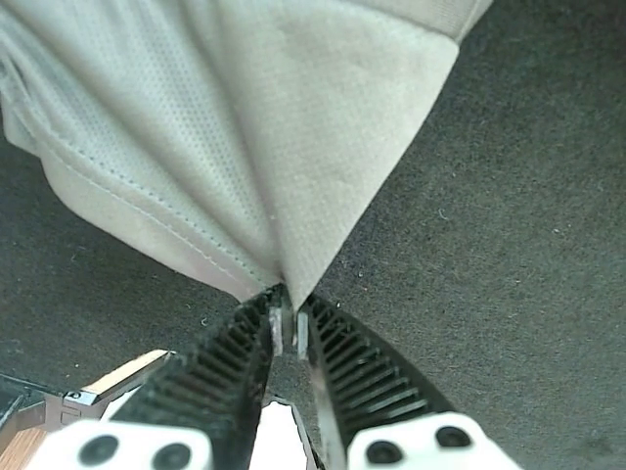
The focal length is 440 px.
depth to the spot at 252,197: 141 mm
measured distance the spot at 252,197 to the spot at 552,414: 175 mm
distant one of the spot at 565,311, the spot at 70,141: The spot at 565,311
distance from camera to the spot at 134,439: 74 mm
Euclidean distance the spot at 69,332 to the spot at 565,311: 215 mm
